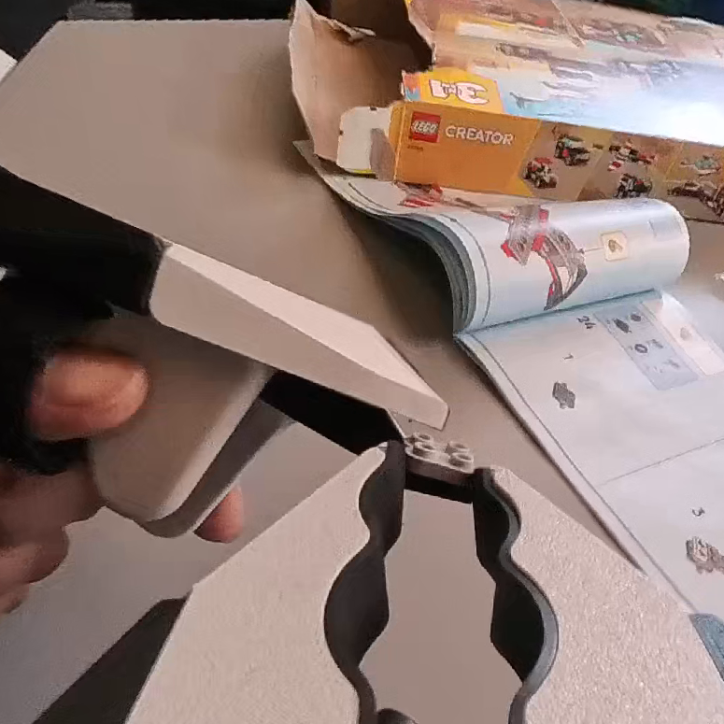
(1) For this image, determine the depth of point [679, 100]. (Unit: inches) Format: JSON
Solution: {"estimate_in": 18.7}
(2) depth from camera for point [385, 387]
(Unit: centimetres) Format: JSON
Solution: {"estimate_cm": 16.2}
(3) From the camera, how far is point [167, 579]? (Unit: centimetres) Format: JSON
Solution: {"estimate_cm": 24.5}
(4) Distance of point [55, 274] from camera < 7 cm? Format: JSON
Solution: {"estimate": false}
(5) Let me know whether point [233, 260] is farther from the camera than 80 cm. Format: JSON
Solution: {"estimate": false}
